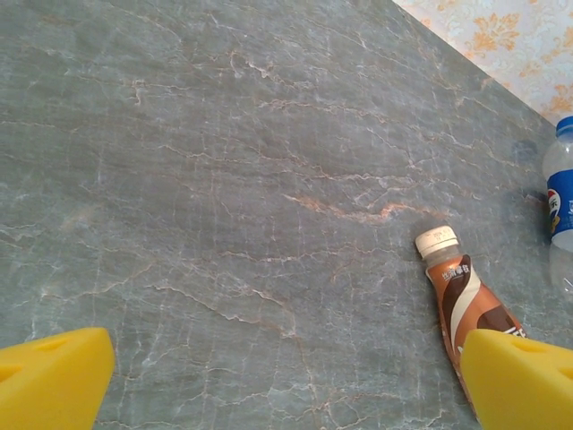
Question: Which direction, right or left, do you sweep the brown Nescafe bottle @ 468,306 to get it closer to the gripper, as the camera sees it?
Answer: Left

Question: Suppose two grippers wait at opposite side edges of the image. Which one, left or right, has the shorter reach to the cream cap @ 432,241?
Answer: Right

